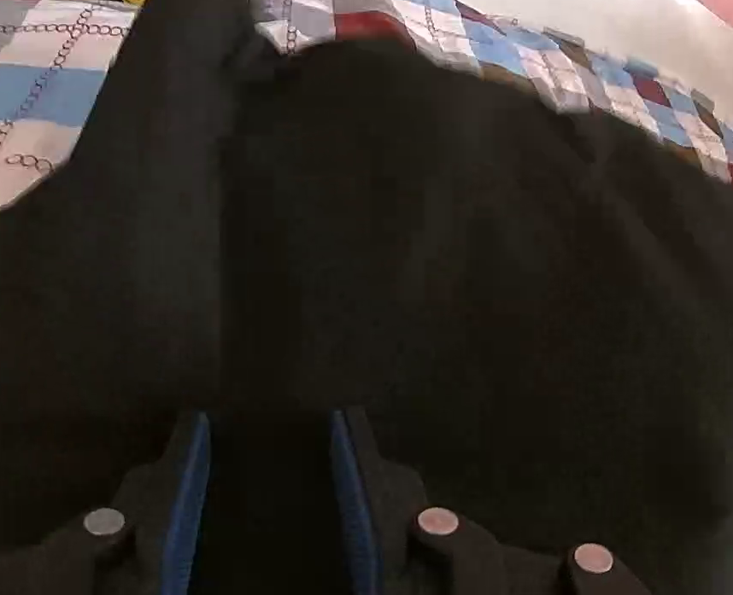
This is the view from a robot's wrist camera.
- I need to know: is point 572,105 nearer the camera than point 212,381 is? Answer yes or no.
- No
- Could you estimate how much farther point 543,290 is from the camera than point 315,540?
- Approx. 57 millimeters
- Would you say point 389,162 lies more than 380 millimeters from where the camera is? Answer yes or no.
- No
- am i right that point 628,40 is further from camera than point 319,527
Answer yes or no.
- Yes
